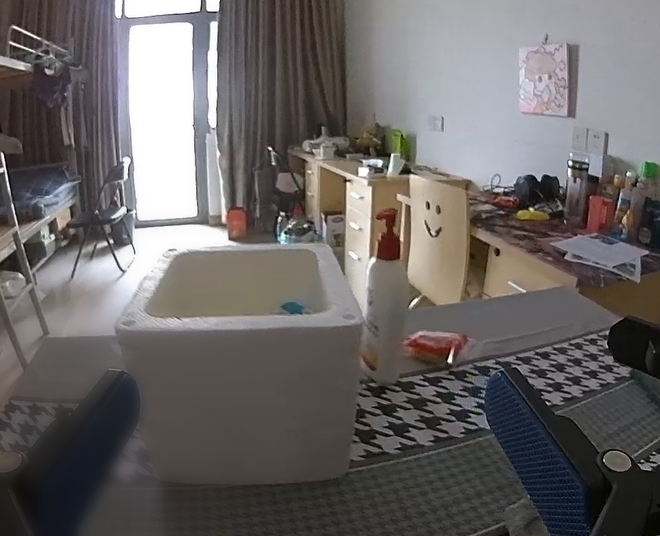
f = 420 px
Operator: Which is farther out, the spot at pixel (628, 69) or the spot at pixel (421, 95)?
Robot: spot at pixel (421, 95)
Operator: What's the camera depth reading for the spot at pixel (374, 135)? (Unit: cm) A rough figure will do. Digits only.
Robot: 295
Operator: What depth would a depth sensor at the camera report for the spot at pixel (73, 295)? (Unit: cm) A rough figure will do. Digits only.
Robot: 227
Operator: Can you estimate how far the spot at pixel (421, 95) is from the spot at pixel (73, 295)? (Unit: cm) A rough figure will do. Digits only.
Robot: 251
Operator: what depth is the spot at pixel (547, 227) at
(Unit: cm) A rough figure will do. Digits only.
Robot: 116
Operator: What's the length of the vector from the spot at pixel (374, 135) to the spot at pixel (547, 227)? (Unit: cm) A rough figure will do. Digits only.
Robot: 200
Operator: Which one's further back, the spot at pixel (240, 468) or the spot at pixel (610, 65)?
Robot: spot at pixel (610, 65)
